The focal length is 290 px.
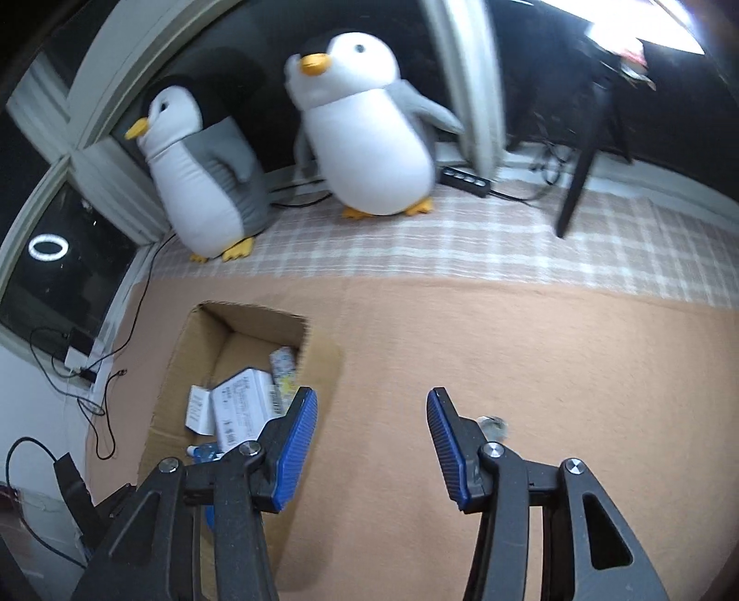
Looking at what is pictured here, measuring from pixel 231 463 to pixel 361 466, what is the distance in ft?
0.52

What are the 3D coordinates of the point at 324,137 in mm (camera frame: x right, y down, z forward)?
(-45, -173, 227)

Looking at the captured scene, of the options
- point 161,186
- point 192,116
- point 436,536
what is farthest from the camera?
point 161,186

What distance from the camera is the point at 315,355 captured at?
19.7 cm

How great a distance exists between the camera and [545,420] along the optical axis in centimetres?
17.3

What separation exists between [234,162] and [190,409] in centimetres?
29.6

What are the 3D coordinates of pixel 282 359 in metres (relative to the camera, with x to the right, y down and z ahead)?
(-0.079, 0.035, 0.247)

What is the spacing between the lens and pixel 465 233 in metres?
0.27

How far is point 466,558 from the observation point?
146 millimetres

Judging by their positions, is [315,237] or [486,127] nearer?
[486,127]

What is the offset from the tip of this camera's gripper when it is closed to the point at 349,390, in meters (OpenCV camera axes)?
(-0.019, 0.022, 0.106)

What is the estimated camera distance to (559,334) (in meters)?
0.20

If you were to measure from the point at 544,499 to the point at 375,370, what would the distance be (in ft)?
0.60

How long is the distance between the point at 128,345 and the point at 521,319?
64.5 cm

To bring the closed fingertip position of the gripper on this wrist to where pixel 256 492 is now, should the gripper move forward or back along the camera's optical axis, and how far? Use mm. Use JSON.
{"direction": "back", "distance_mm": 68}

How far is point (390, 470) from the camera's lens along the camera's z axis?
196 millimetres

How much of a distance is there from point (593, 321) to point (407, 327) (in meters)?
0.17

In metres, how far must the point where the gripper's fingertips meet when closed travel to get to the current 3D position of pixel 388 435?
0.10

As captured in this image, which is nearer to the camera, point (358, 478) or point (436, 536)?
point (436, 536)

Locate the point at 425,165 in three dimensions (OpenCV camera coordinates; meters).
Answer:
(0.054, -0.153, 0.247)

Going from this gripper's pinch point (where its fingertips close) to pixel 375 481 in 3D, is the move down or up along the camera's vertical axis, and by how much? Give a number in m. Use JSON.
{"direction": "down", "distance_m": 0.087}

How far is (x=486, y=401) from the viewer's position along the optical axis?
19.6 cm

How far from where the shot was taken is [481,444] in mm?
77

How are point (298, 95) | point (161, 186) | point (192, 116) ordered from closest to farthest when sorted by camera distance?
point (298, 95) → point (192, 116) → point (161, 186)

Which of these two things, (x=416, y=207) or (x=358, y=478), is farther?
(x=416, y=207)

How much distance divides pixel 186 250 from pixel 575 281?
24.14 inches

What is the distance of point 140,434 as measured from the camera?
1.002 feet
